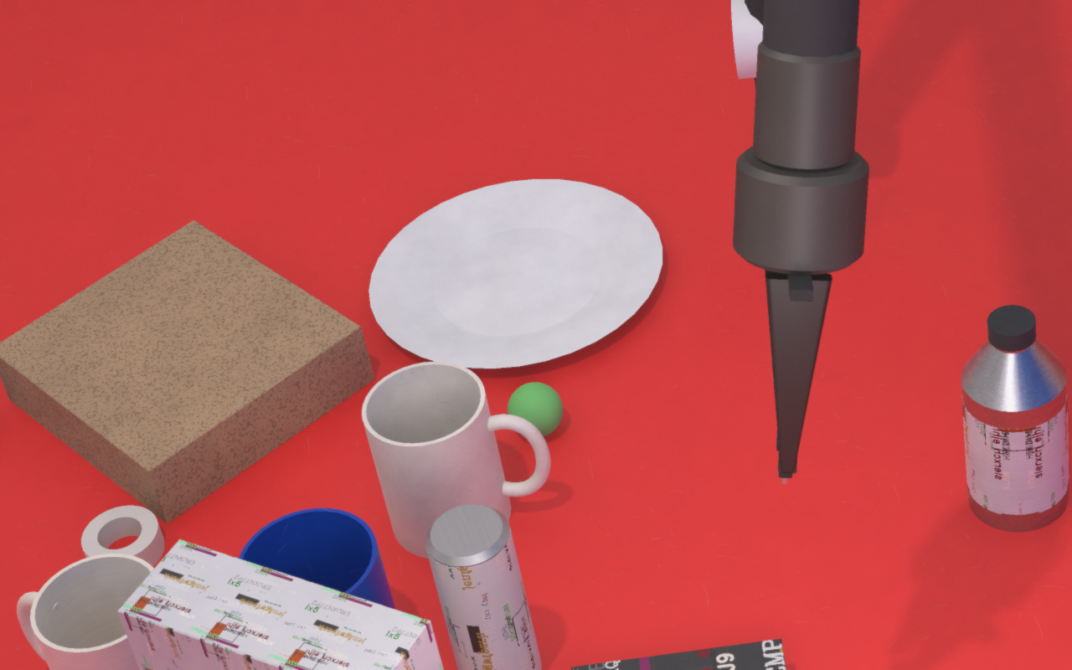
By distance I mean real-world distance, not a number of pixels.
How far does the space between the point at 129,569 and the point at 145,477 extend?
161mm

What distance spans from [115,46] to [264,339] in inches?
21.95

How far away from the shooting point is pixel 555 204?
191.6 centimetres

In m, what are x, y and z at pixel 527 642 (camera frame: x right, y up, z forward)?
(-0.006, -0.194, 1.519)

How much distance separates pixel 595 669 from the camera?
4.938 ft

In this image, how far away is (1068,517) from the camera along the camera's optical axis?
1586mm

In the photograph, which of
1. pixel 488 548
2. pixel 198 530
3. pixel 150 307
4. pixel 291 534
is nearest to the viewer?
pixel 488 548

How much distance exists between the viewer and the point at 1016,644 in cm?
151.1

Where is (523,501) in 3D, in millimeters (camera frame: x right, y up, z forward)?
(-8, -116, 1679)

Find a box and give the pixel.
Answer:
(183, 368)

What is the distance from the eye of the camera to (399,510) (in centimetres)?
163.1

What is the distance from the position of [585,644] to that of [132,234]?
2.072ft

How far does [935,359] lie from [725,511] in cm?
20.5

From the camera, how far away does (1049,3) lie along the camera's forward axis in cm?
204.1

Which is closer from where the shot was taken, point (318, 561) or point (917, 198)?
point (318, 561)

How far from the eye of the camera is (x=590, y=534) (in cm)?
164.4

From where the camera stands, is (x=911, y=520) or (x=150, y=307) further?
(x=150, y=307)

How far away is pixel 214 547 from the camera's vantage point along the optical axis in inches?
66.64

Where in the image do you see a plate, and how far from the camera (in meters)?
(516, 273), 1.868 meters
